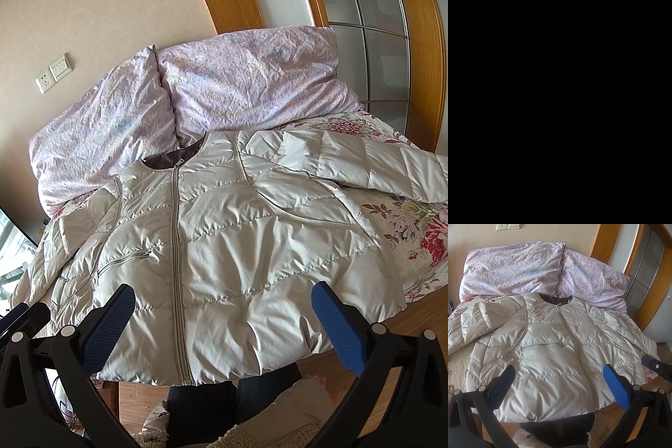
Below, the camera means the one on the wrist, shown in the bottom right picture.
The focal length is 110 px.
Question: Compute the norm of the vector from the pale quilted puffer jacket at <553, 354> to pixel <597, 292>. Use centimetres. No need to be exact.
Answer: approximately 54cm

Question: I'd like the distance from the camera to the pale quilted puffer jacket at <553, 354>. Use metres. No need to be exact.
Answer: approximately 0.25m

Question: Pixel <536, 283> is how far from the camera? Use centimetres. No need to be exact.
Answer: approximately 50cm

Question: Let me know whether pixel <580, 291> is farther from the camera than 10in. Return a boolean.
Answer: true

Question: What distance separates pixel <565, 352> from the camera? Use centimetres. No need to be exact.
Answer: approximately 27cm

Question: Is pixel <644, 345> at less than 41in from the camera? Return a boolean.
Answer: true

